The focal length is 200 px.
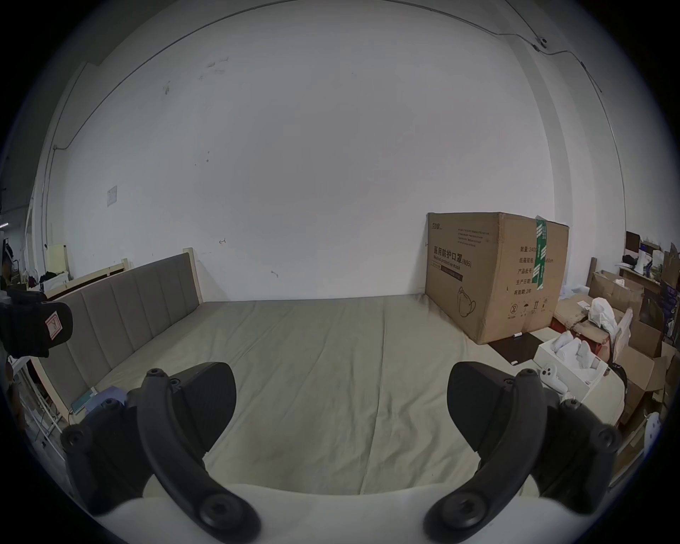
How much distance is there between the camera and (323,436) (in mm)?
351

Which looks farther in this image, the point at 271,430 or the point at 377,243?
the point at 377,243

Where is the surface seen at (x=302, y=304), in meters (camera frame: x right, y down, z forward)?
(-0.206, 0.179, 1.102)

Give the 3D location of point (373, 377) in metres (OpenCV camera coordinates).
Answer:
(0.099, 0.313, 0.541)

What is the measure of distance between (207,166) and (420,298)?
155.6 centimetres

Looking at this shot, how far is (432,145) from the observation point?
3.185 ft

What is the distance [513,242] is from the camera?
0.522 m

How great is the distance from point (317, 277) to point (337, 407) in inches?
31.93

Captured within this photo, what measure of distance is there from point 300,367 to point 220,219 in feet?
3.296

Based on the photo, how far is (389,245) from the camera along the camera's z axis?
113.8cm

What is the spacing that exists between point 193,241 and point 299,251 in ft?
2.454

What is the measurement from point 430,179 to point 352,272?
731 mm

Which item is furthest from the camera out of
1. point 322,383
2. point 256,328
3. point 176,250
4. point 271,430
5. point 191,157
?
point 176,250

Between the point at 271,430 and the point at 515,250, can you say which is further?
the point at 515,250

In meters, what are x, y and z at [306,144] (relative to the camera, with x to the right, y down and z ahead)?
(-0.189, -0.724, 0.983)

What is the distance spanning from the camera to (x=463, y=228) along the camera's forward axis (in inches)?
29.29

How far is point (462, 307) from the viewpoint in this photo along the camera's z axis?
0.763 m

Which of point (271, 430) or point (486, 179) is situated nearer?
point (271, 430)

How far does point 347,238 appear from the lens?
1.124 meters

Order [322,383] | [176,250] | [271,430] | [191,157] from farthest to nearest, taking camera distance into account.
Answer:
[176,250]
[191,157]
[322,383]
[271,430]

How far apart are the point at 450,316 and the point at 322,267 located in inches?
29.35

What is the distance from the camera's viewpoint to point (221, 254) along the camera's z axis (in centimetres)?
113.0

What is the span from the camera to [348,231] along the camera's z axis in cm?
111.5
